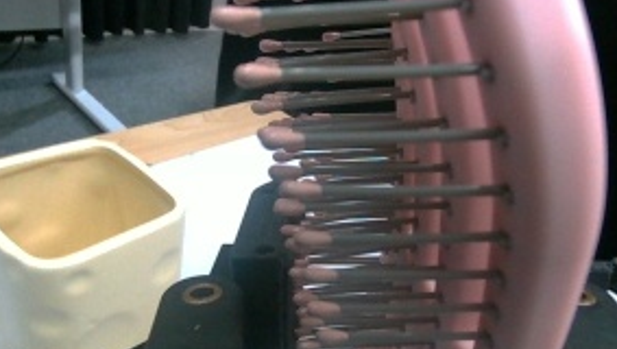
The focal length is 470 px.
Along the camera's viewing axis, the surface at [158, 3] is 2.277 meters out.
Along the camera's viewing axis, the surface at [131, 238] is 0.209 meters out.
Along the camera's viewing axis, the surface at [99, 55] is 2.075 meters out.
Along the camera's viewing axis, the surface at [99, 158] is 0.265 meters out.
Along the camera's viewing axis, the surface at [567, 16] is 0.048 meters out.
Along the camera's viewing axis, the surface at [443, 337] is 0.065 meters out.
